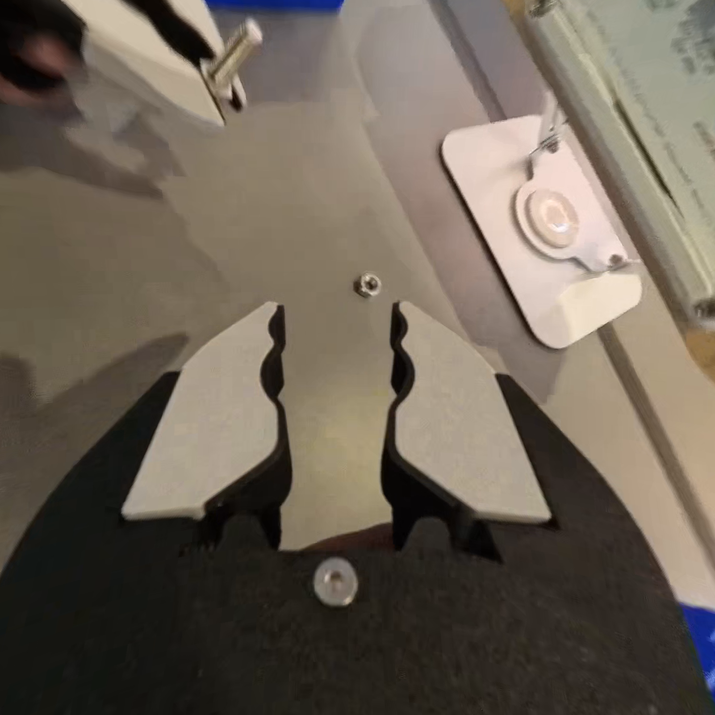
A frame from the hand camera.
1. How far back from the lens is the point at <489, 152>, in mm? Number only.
346
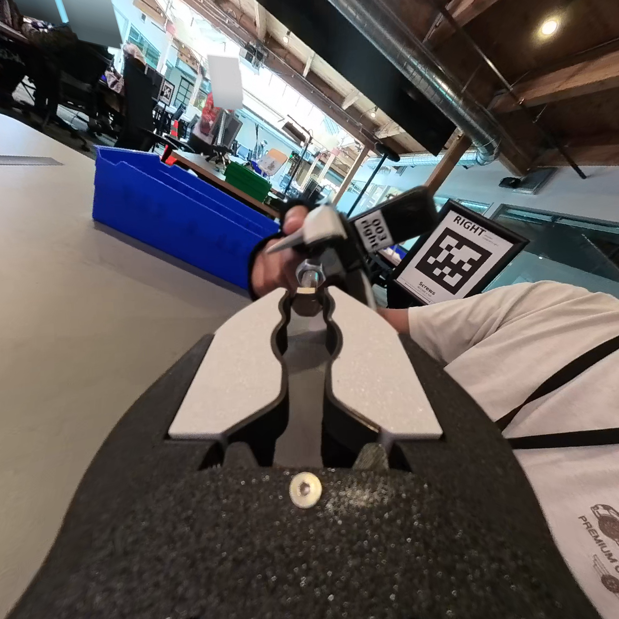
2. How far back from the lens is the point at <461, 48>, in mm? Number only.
3075
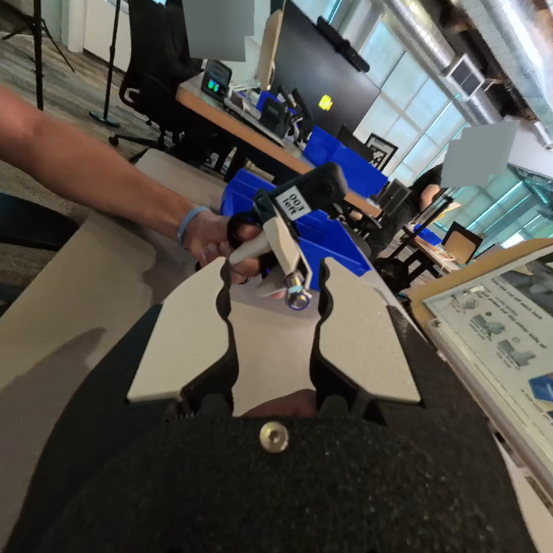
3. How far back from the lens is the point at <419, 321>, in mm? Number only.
368
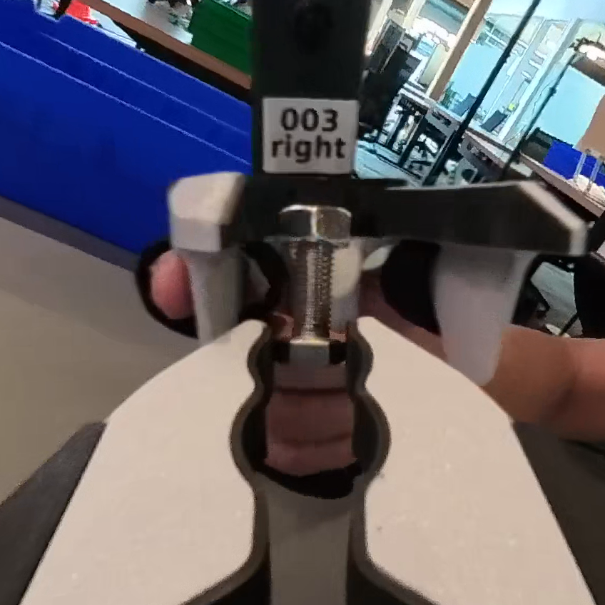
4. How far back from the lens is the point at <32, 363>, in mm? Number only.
298
